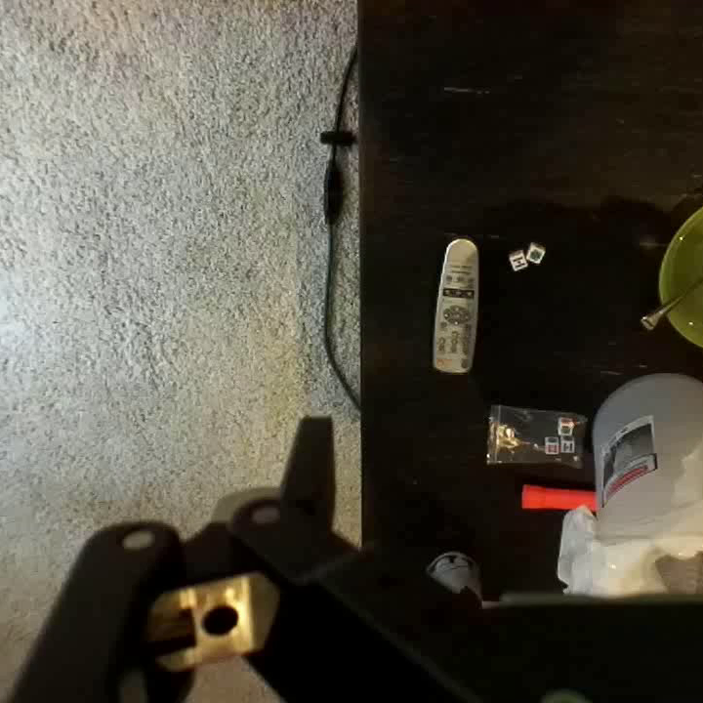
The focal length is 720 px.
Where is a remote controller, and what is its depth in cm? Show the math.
Location: (461, 267)
Endpoints: (450, 372), (464, 238)
Apparent span = sqrt((464 - 450)**2 + (372 - 238)**2) = 135 px
Actual span ~ 16.2 cm
Distance = focal length * actual span / apparent span = 720 * 16.2 / 135 = 86.4 cm
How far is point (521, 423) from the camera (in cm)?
88.8
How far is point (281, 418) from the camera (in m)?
1.419
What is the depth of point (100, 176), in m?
1.248
